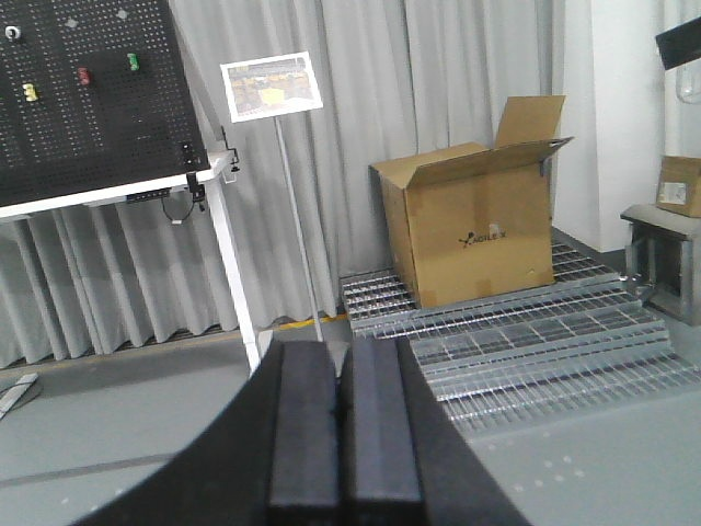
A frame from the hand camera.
Next: depth of pixel (486,362) minus depth of pixel (589,442).
around 0.25m

